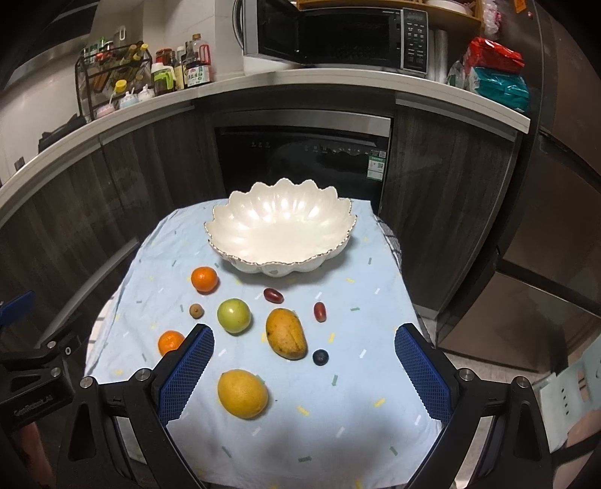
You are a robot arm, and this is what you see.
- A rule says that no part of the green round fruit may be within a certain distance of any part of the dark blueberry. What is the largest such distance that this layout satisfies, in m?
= 0.096
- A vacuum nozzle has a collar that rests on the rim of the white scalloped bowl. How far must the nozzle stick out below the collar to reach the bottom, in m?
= 0.061
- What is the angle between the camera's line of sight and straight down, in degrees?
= 51
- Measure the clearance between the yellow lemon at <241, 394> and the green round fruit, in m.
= 0.071
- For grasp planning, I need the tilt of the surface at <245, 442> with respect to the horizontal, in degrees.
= 0
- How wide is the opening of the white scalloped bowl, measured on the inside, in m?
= 0.268
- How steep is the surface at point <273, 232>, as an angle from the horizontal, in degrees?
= 0
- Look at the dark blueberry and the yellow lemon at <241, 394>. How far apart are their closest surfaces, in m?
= 0.076
